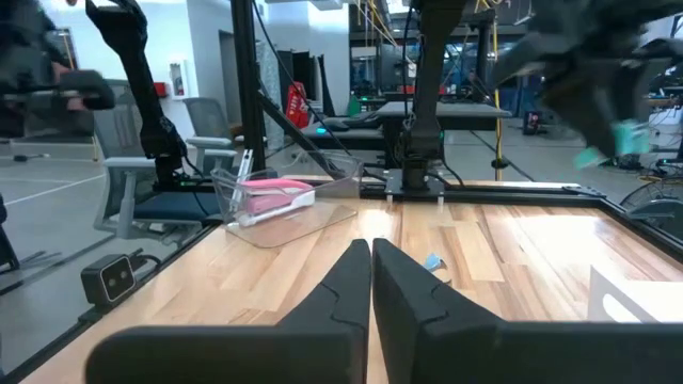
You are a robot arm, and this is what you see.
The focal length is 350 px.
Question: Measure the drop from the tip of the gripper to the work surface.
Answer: 201 millimeters

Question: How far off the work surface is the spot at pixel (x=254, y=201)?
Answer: 45 millimeters

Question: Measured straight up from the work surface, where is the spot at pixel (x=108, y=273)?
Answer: 44 millimeters

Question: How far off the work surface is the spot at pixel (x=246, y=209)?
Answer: 34 millimeters

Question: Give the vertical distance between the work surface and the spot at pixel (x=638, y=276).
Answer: 0 millimeters

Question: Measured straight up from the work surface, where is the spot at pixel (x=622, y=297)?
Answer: 78 millimeters

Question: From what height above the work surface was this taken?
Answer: 253 millimeters

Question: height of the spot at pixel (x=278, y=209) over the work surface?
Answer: 15 millimeters

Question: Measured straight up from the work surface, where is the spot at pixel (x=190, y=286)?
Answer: 0 millimeters

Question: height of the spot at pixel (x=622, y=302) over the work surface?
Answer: 74 millimeters

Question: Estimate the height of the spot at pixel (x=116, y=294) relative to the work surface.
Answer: 16 millimeters

